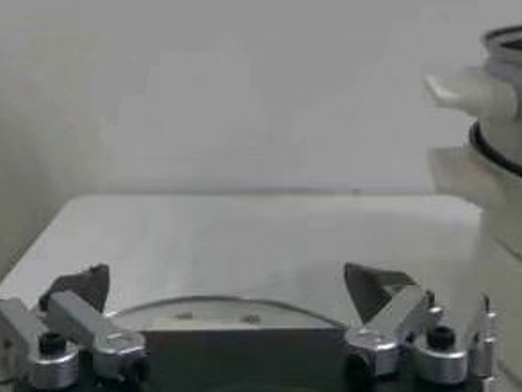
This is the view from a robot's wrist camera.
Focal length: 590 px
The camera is twenty-seven centimetres above the table.
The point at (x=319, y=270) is zero centimetres above the table.
